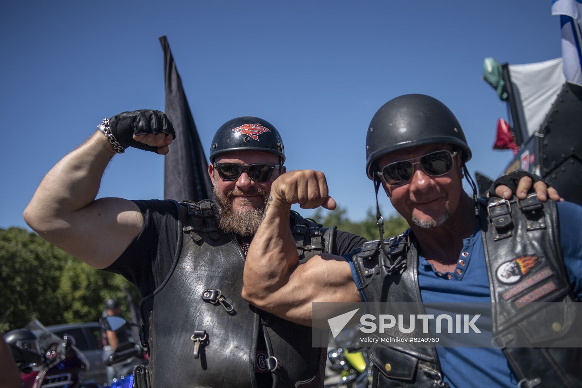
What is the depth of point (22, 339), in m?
4.38
